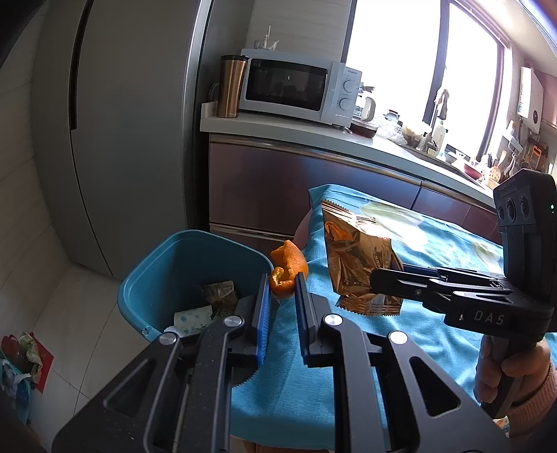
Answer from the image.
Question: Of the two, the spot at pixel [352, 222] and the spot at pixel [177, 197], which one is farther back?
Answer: The spot at pixel [177, 197] is the more distant one.

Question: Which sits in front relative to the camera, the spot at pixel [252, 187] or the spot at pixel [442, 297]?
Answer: the spot at pixel [442, 297]

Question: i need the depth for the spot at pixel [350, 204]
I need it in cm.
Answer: Roughly 40.5 cm.

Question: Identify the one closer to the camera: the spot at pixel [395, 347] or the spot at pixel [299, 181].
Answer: The spot at pixel [395, 347] is in front.

